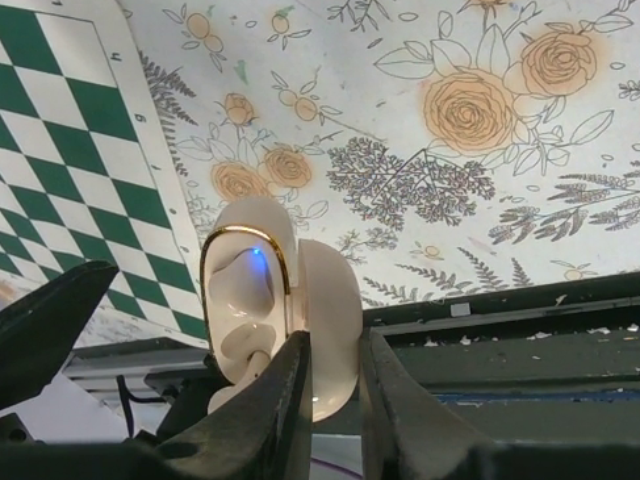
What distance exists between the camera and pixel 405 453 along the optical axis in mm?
70

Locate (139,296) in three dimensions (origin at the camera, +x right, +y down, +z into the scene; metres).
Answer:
(-0.156, 0.050, 0.497)

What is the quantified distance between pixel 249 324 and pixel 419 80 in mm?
140

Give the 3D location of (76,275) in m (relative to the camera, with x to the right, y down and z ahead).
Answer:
(-0.073, 0.011, 0.173)

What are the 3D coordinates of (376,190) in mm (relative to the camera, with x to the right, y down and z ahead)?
(29, -25, 294)

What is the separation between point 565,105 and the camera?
22.2 cm

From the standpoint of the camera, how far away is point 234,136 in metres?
0.31

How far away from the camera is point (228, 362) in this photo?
160 millimetres

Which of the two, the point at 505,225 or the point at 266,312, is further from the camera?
the point at 505,225

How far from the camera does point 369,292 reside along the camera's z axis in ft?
1.18

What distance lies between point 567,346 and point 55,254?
1.372 feet

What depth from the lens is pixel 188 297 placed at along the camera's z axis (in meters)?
0.46

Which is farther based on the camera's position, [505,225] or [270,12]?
[505,225]

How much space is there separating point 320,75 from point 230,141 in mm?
75

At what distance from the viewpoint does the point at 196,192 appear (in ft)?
1.18

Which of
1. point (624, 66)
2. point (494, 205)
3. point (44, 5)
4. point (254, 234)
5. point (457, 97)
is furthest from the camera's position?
point (44, 5)

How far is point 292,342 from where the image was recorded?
130mm

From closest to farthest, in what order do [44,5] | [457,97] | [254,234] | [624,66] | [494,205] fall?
[254,234], [624,66], [457,97], [494,205], [44,5]

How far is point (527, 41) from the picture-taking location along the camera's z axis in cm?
21.1

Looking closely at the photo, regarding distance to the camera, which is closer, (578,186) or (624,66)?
(624,66)

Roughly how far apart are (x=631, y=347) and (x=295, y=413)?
0.890 feet

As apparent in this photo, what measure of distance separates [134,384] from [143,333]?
5.83 inches
